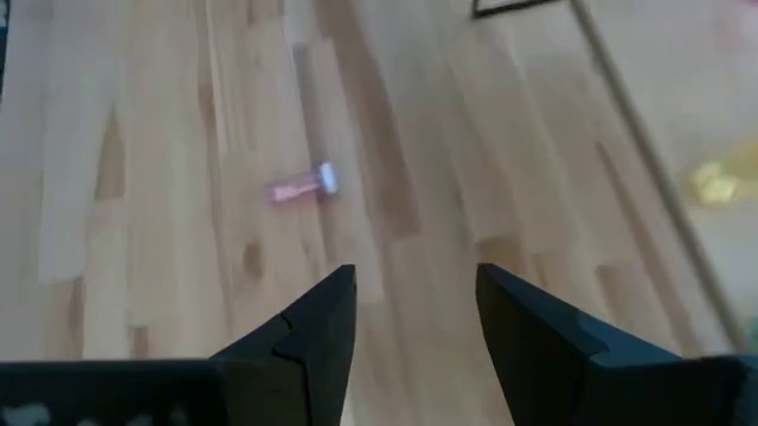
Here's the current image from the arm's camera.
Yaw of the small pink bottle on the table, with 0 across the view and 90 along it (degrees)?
15
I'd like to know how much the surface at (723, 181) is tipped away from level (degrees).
0
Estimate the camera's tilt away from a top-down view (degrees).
17
